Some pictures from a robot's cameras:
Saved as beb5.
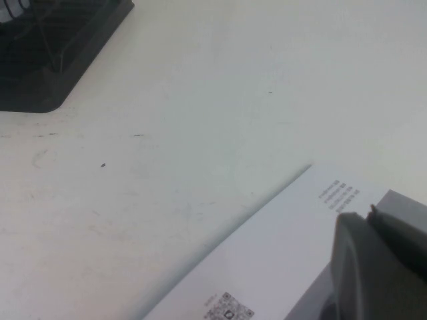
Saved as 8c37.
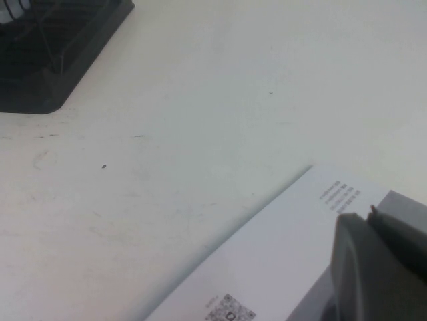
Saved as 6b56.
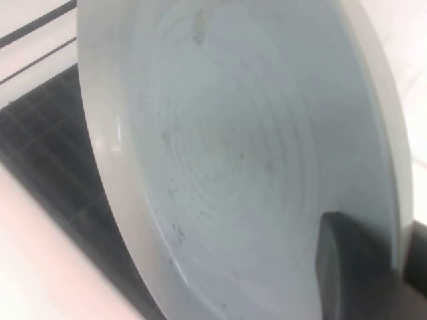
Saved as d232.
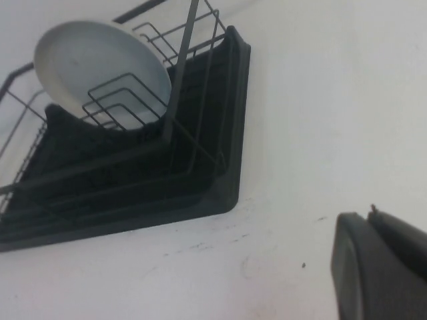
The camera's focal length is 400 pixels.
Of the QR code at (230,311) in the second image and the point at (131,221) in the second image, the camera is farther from the point at (131,221) in the second image.
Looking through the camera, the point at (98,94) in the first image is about 17 inches away.
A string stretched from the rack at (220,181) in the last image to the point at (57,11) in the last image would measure 23 inches.
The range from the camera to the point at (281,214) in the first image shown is 11 inches.
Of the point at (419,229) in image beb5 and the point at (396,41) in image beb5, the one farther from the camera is the point at (396,41) in image beb5.
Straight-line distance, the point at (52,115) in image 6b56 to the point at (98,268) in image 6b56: 9 inches.
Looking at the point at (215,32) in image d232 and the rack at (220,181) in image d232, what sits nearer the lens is the rack at (220,181) in image d232.
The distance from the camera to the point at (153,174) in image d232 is 21 inches.
